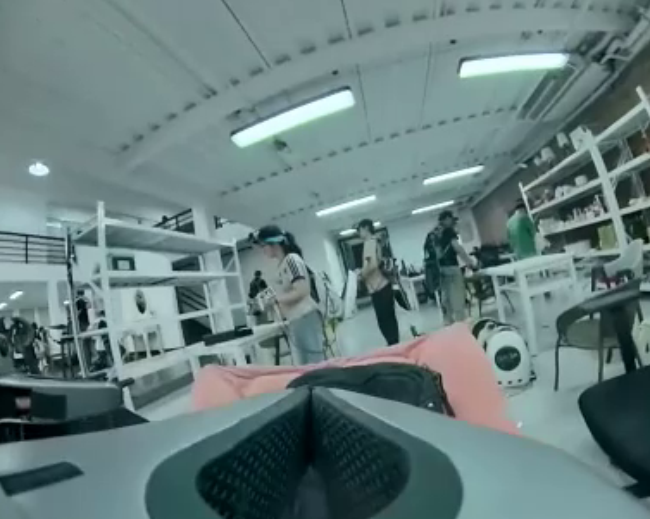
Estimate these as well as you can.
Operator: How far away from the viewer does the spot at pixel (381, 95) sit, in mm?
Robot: Maybe 2700 millimeters.
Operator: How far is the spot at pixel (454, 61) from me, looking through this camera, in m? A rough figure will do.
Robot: That's 2.23 meters.
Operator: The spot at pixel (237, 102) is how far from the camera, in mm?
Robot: The depth is 2121 millimeters.
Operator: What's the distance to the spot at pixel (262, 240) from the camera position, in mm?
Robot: Close to 2047 millimeters.
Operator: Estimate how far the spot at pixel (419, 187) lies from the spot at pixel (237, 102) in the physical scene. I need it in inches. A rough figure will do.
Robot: Best guess: 174 inches.
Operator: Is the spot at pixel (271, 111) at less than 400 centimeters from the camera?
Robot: Yep
